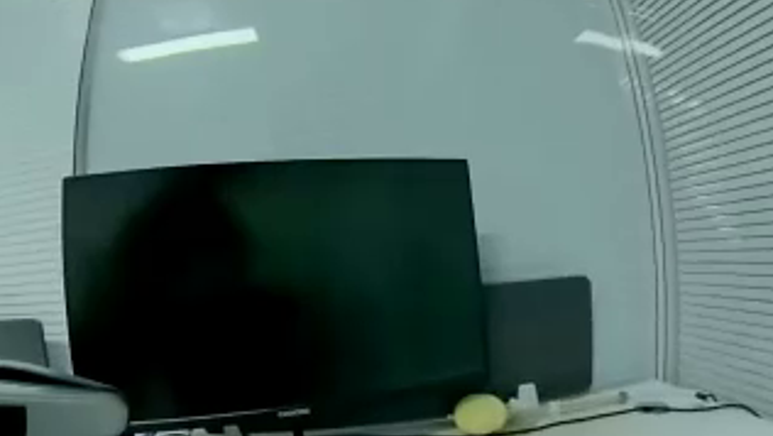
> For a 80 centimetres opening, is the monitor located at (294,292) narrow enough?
yes
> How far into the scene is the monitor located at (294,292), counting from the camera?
50.5 centimetres from the camera.
